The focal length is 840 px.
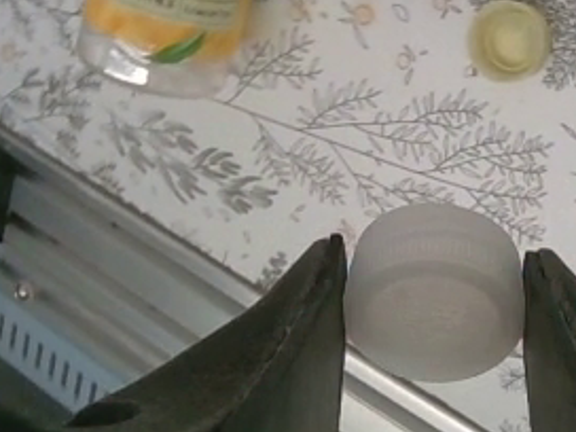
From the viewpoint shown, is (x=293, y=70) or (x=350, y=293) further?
(x=293, y=70)

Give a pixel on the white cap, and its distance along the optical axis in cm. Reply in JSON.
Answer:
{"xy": [435, 295], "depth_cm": 13.6}

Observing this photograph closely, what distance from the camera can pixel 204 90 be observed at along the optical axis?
0.355 m

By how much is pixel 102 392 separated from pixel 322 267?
0.380 metres

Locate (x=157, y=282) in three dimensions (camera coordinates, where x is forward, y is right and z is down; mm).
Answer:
(443, -63, 33)

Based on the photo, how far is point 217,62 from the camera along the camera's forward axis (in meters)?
0.351

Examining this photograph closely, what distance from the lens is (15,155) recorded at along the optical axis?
48.8 centimetres

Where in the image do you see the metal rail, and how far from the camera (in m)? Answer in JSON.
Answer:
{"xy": [189, 284], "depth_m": 0.430}

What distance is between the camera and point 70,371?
0.498m

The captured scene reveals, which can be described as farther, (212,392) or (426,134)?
(426,134)

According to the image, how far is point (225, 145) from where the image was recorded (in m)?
0.398

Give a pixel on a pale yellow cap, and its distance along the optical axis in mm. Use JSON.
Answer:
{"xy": [509, 39], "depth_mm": 302}

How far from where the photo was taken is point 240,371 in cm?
9.1

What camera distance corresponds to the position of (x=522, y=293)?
13.8 centimetres

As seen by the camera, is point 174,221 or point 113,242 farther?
point 113,242

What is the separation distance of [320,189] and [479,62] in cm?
9.7

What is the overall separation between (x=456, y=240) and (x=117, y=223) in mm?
337

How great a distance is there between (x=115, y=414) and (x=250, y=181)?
0.316m

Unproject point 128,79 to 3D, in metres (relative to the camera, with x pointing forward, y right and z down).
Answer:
(0.344, -0.062, -0.055)

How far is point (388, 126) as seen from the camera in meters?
0.343
